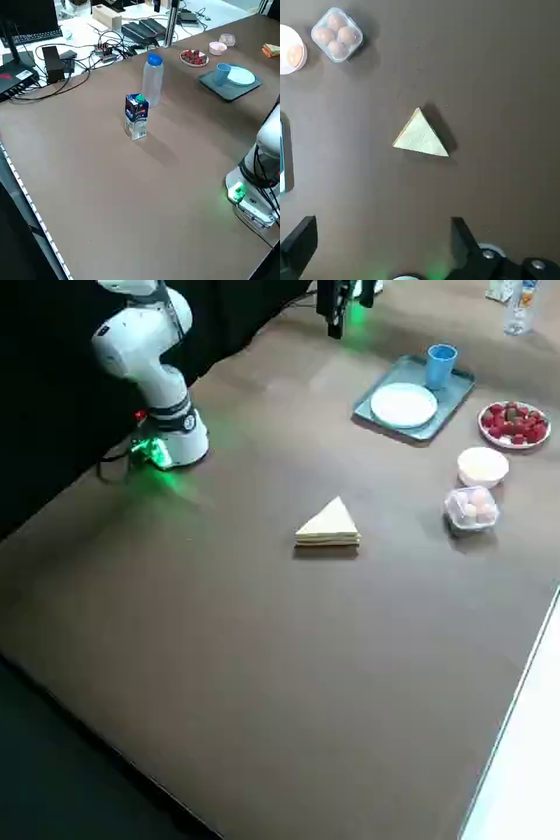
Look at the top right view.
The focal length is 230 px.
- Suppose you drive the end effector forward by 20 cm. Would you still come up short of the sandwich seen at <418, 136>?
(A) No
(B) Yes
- (B) Yes
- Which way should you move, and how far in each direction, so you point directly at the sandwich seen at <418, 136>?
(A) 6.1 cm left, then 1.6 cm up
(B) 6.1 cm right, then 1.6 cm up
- (B) 6.1 cm right, then 1.6 cm up
